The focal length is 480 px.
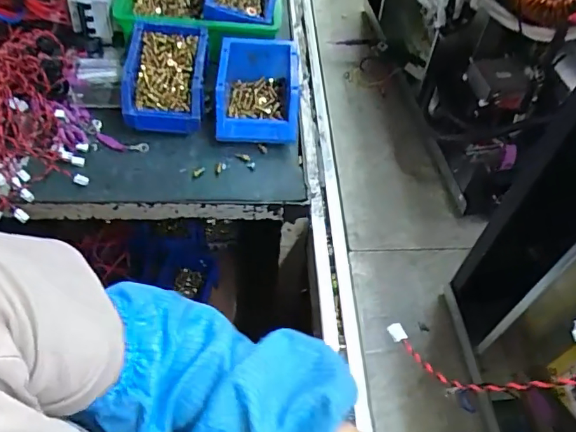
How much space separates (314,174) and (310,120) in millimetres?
121

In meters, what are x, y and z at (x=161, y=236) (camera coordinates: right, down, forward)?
(-0.265, 0.043, 1.003)

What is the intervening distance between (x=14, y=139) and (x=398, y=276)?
19.81 inches

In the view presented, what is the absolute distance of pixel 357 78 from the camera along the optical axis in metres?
0.819

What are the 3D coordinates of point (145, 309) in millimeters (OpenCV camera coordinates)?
(-100, 66, 336)

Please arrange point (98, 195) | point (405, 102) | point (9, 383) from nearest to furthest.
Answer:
point (9, 383), point (98, 195), point (405, 102)

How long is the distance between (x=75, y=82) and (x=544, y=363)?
70.1 centimetres

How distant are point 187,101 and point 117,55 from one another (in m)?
0.178

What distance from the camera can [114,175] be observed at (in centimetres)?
62.4

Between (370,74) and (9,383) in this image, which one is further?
(370,74)

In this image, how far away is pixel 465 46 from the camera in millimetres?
668

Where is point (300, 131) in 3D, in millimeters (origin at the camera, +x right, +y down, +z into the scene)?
(17, -117, 663)

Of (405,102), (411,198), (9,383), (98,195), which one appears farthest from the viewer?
(405,102)

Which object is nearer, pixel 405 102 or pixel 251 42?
pixel 251 42

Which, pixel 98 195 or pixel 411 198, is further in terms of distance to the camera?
pixel 411 198

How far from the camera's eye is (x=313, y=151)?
70.4 cm

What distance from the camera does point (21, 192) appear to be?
58.2 centimetres

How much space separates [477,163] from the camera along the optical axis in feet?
2.297

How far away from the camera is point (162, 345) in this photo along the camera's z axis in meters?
0.327

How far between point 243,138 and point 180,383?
38.6cm

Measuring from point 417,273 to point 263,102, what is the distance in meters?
0.328

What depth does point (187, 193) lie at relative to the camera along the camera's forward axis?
0.614 meters

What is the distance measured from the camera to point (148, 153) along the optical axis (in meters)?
0.652
